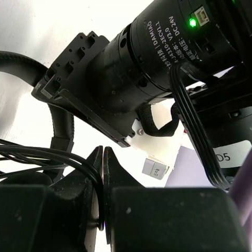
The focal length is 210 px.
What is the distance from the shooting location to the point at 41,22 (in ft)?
0.904

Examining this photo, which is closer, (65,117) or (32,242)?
(32,242)

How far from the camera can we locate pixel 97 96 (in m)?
0.165

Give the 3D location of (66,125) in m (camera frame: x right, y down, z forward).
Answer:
(-0.072, 0.000, 0.244)

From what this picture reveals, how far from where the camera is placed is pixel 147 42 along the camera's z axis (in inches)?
4.57

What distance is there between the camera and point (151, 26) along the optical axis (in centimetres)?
11.3

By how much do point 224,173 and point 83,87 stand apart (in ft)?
0.383

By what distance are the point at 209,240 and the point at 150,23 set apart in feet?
0.361

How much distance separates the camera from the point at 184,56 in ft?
0.348

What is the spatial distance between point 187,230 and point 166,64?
97mm

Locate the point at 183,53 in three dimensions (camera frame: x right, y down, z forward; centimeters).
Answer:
(2.8, -3.7, 10.6)

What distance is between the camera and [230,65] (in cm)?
10.5

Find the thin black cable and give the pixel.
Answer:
[34,153]

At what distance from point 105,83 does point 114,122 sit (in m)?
0.037

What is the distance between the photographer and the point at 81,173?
3.70 inches

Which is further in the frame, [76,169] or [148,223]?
[76,169]

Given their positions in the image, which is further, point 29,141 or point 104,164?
point 29,141

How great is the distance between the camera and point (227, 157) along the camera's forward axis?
118 mm
